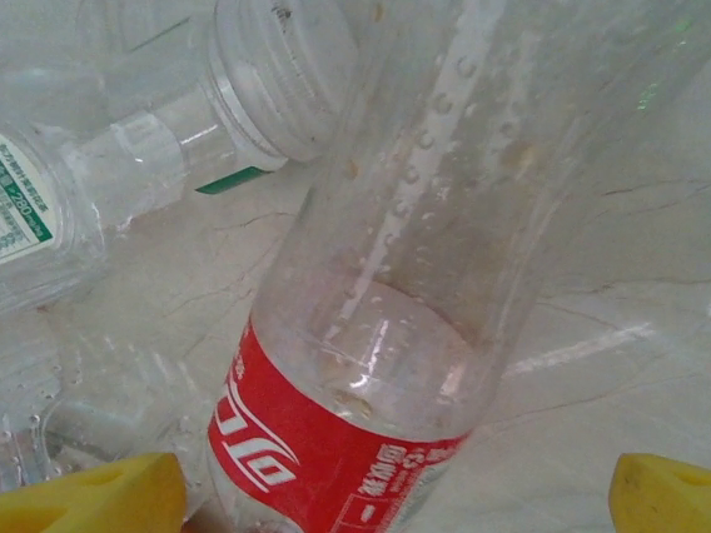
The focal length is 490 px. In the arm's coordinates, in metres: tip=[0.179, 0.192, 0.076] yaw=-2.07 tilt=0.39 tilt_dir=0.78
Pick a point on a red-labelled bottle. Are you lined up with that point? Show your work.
Red-labelled bottle: pixel (333, 456)
Going straight down, the gripper lands at: (414, 449)
Error right in the image ≈ -0.017 m
Error up in the image ≈ -0.004 m
Image right, in the arm's axes = (cos(yaw), sin(yaw)) = (cos(-2.07), sin(-2.07)) = (-0.479, -0.878)
Image up, in the arm's axes = (-sin(yaw), cos(yaw)) = (0.878, -0.479)
Move = error right × image right + error up × image up = -0.017 × (-0.479, -0.878) + (-0.004) × (0.878, -0.479) = (0.005, 0.017) m
Goal = tip + move = (0.179, 0.192) + (0.005, 0.017) = (0.184, 0.209) m
Length of the move = √(0.005² + 0.017²) = 0.018 m
Lined up (within 0.02 m)? 0.018 < 0.02, so yes
